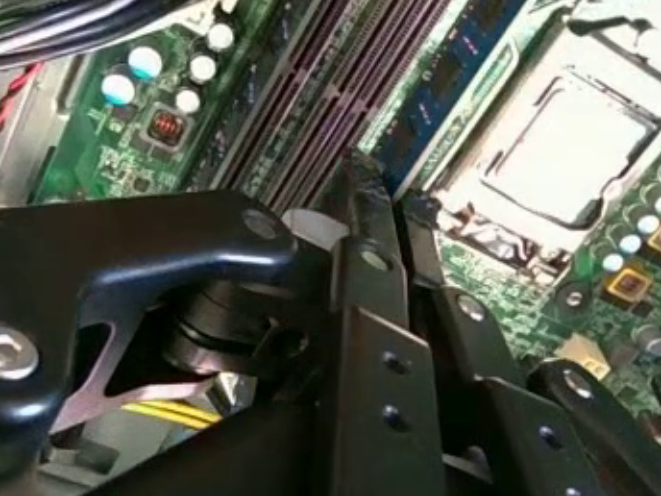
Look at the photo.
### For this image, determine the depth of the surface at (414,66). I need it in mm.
189 mm.

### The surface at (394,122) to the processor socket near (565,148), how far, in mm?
53 mm.

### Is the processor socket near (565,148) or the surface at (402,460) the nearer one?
The surface at (402,460).

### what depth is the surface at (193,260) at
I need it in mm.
99 mm.

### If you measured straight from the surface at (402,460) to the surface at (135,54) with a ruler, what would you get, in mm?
131 mm.

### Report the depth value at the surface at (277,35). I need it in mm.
170 mm.

